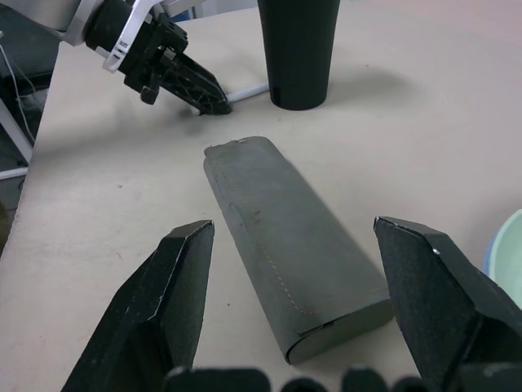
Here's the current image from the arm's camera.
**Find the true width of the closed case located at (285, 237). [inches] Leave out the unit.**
2.2

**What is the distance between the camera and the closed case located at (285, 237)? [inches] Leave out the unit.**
6.5

